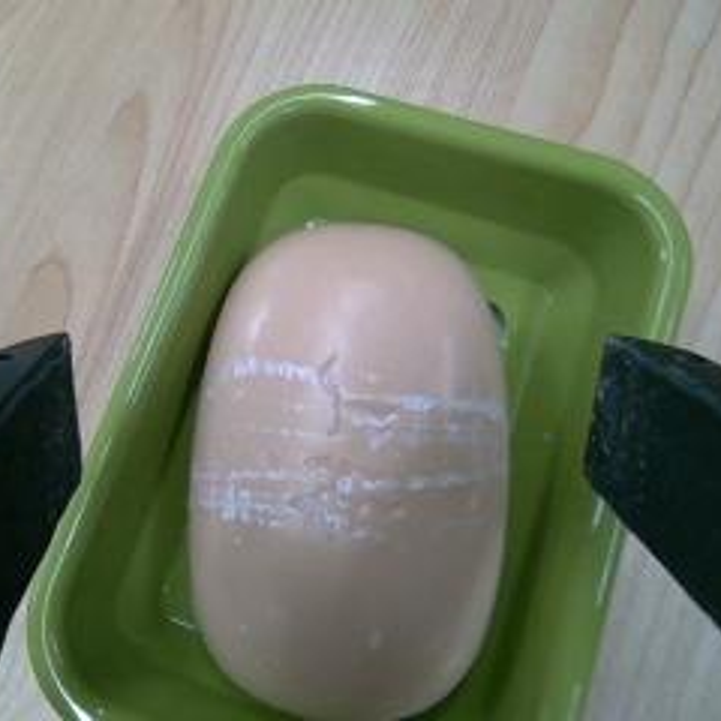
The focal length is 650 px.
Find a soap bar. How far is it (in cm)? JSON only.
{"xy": [352, 458], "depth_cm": 10.6}
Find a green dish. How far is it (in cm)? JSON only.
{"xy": [560, 226], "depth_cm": 13.1}
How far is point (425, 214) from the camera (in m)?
0.144
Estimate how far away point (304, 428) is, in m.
0.100
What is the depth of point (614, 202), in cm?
11.9
